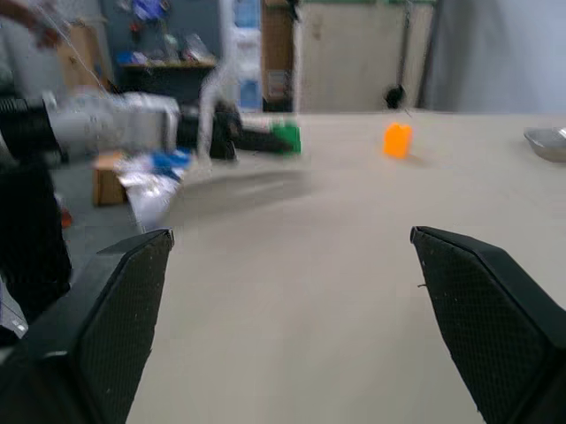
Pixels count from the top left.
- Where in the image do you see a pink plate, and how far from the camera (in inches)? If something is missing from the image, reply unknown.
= unknown
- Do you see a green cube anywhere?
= yep
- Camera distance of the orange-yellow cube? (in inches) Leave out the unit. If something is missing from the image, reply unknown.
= 21
